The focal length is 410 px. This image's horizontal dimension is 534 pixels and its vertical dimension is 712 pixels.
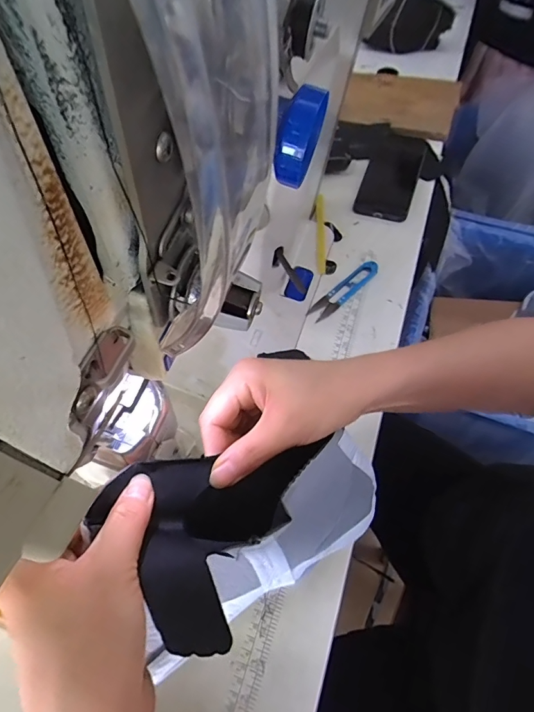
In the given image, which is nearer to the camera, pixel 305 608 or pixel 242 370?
pixel 242 370

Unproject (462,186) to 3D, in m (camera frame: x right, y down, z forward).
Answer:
(0.488, -0.424, 1.030)

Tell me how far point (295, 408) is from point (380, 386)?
2.56 inches

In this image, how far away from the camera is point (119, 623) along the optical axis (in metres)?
0.174

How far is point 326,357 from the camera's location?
1.582 feet

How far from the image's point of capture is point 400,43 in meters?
0.780

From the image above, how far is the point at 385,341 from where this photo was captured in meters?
0.491

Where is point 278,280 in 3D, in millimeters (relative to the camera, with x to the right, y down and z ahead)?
(15, -94, 510)

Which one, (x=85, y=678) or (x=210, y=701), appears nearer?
(x=85, y=678)

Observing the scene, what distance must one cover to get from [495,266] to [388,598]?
763 mm

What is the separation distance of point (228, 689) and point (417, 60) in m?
1.056

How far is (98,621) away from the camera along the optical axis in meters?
0.172

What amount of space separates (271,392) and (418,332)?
0.512 m

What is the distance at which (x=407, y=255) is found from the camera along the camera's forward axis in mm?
558

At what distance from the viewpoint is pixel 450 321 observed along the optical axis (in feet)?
2.879

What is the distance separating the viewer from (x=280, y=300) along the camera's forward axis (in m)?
0.516

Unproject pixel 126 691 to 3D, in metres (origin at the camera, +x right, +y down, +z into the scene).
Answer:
(-0.057, 0.135, 0.164)

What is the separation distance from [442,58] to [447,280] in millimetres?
437

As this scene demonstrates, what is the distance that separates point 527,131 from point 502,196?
0.161 metres

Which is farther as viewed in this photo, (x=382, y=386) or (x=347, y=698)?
(x=347, y=698)

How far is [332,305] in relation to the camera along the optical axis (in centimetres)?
51.5

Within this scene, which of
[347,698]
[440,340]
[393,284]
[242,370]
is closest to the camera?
[242,370]

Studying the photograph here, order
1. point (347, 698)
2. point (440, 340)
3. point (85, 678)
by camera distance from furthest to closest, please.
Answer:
1. point (347, 698)
2. point (440, 340)
3. point (85, 678)
